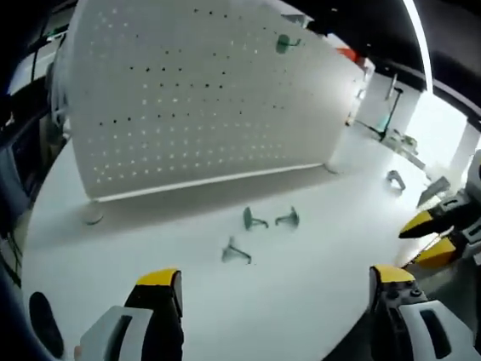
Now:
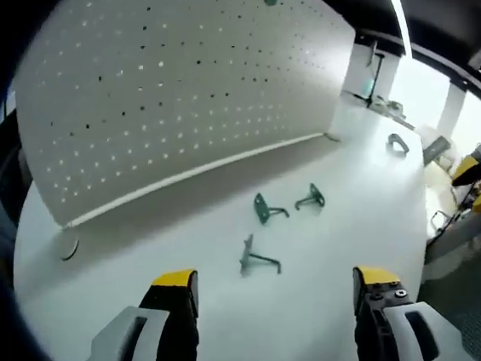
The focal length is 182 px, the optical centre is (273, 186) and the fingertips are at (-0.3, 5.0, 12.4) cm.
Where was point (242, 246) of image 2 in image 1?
[227, 240]
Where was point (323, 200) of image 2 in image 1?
[298, 221]
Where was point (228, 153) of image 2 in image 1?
[225, 173]
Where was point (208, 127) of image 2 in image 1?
[209, 150]
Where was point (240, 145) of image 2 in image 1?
[235, 167]
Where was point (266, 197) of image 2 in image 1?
[252, 210]
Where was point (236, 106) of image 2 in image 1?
[238, 135]
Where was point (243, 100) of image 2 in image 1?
[245, 130]
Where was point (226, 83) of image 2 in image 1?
[233, 115]
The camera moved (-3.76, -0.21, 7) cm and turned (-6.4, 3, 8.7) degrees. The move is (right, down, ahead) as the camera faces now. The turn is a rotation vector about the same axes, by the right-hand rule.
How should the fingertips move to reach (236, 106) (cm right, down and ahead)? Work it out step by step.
Same point in image 1: (238, 135)
Lens distortion: too large to triangulate
Estimated depth ≈ 27.3 cm
Right of the camera ≈ -6.1 cm
Down from the camera ≈ -13.0 cm
Offset = (right, down, depth) − fingertips = (-6.1, -13.0, 27.3) − (-0.3, 5.0, 12.4) = (-5.8, -18.0, 14.9) cm
Between the fingers? no
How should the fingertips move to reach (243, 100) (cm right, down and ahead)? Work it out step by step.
Same point in image 1: (245, 130)
Lens distortion: too large to triangulate
Estimated depth ≈ 27.4 cm
Right of the camera ≈ -5.0 cm
Down from the camera ≈ -14.1 cm
Offset = (right, down, depth) − fingertips = (-5.0, -14.1, 27.4) − (-0.3, 5.0, 12.4) = (-4.7, -19.1, 15.0) cm
Between the fingers? no
